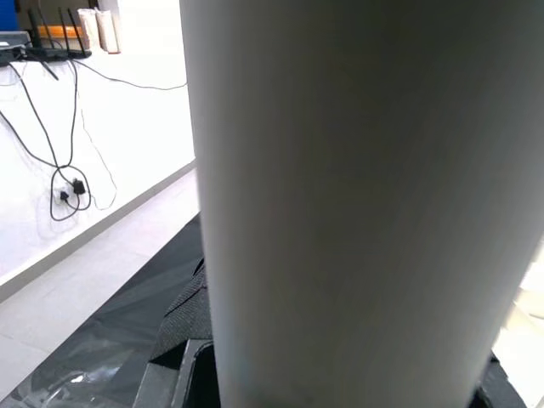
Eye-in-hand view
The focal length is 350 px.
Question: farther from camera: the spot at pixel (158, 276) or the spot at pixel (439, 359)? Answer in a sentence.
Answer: The spot at pixel (158, 276) is the more distant one.

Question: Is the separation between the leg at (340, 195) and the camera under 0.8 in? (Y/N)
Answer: N

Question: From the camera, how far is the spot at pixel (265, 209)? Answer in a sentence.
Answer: The spot at pixel (265, 209) sits about 2.0 in away.

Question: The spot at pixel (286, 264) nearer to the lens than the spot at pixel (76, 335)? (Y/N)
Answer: Y

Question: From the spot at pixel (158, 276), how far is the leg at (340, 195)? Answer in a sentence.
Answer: The distance is about 15.9 in.

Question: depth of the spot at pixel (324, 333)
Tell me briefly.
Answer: Roughly 2.1 in from the viewpoint.

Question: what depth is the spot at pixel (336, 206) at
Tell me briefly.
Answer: Approximately 1.9 in.

